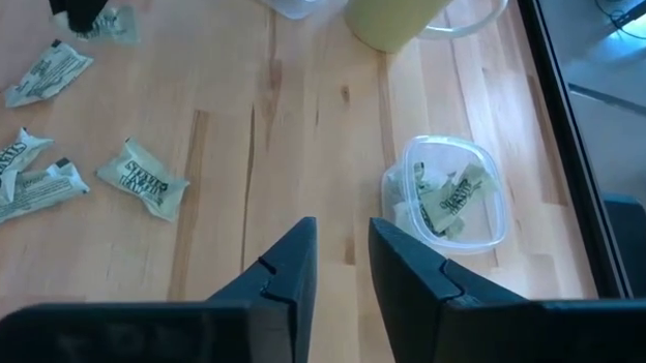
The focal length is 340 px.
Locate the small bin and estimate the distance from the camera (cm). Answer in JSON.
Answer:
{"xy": [395, 14], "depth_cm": 29.9}

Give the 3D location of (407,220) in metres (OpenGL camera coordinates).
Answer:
(0.062, -0.029, -0.248)

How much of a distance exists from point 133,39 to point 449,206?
0.27m

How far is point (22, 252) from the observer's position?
0.19m

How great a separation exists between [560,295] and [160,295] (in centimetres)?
34.9

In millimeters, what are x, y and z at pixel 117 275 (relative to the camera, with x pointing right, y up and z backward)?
(-124, -57, -201)

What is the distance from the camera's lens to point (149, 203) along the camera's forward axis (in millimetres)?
217

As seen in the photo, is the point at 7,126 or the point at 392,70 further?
the point at 392,70

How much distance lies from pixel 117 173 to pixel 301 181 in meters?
0.13

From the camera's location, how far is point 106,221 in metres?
0.21

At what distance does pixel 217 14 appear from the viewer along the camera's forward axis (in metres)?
0.29

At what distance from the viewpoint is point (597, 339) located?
0.04 m

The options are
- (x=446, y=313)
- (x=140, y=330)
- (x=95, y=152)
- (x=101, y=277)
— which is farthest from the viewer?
(x=95, y=152)

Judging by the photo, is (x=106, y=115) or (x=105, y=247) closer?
(x=105, y=247)

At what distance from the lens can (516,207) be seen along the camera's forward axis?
0.34m

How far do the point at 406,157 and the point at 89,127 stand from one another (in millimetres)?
220

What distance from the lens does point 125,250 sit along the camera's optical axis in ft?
0.68

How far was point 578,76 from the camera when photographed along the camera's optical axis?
211.2 cm
